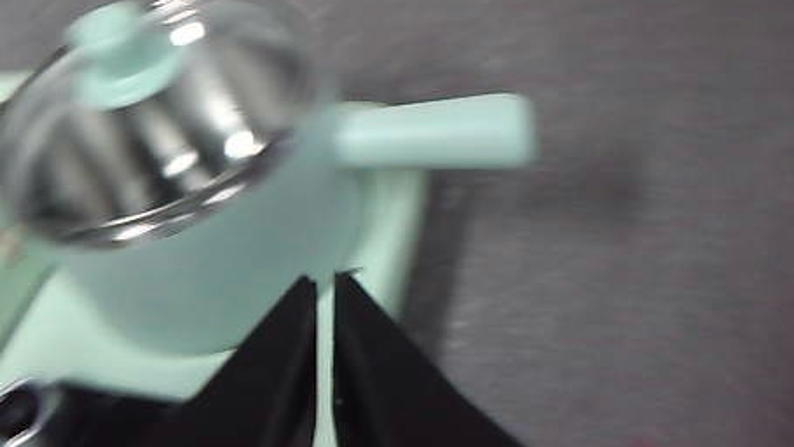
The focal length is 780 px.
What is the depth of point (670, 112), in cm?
44.3
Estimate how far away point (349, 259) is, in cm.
36.2
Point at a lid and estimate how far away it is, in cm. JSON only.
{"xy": [170, 102], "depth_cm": 33.1}
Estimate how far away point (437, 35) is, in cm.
55.7
